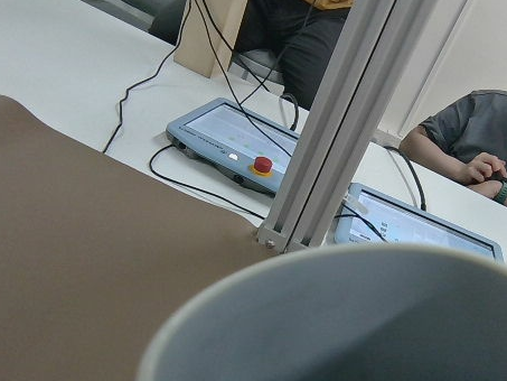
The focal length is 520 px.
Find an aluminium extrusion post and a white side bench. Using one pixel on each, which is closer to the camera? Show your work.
Aluminium extrusion post: pixel (330, 117), depth ≈ 46.7 cm
White side bench: pixel (63, 61), depth ≈ 95.8 cm
Depths: 46.7 < 95.8
Closer to the camera: aluminium extrusion post
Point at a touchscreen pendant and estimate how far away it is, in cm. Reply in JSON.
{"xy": [235, 145], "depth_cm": 87.8}
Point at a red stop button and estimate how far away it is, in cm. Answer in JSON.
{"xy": [264, 164], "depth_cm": 82.2}
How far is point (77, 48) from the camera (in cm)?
102.1
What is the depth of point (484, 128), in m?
1.437
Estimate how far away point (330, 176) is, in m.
0.496
